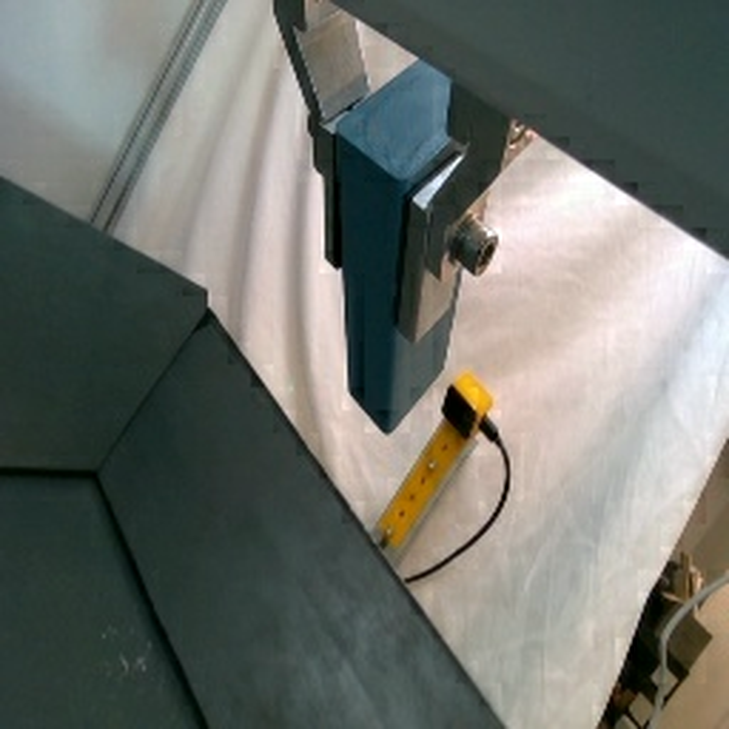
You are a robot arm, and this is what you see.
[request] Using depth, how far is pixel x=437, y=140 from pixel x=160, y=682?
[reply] Close to 0.421 m.
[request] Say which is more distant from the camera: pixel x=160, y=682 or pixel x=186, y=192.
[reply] Pixel x=186, y=192, by depth.
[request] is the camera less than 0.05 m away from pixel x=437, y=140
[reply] nope
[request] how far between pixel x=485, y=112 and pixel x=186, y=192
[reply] Around 0.872 m, point to point.
